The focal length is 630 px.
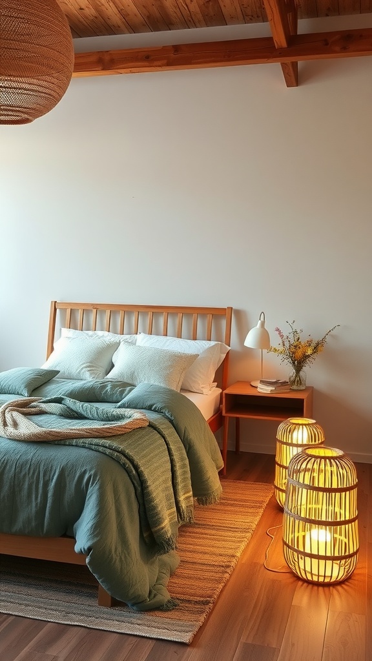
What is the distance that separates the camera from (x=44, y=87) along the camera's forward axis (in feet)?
6.82

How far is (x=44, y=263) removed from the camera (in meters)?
4.88

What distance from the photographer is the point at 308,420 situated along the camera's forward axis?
328 cm

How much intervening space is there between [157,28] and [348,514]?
357 centimetres

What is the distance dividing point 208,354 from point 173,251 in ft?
2.84

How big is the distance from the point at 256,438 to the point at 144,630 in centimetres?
243

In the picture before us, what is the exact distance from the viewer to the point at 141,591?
7.54ft

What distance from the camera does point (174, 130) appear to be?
4547 mm

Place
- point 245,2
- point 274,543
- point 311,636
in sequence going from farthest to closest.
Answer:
point 245,2 → point 274,543 → point 311,636

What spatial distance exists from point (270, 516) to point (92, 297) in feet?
7.33

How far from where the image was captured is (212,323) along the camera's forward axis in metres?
4.50

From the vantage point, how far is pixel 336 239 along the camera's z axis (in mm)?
4238

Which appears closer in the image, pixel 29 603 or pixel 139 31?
pixel 29 603

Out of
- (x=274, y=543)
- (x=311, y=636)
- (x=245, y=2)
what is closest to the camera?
(x=311, y=636)

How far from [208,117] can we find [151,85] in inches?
19.8

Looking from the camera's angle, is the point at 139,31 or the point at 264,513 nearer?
the point at 264,513

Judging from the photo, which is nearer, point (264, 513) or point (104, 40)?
point (264, 513)

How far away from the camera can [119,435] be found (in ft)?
8.87

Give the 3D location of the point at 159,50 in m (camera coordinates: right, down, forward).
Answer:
(-0.17, -1.83, 4.13)

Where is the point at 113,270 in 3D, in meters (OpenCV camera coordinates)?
(-0.54, -0.45, 4.72)

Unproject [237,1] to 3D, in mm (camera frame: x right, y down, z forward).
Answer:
(326, -2092, 4012)

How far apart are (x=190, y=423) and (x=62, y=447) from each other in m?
0.83

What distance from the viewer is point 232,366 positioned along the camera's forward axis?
450 cm
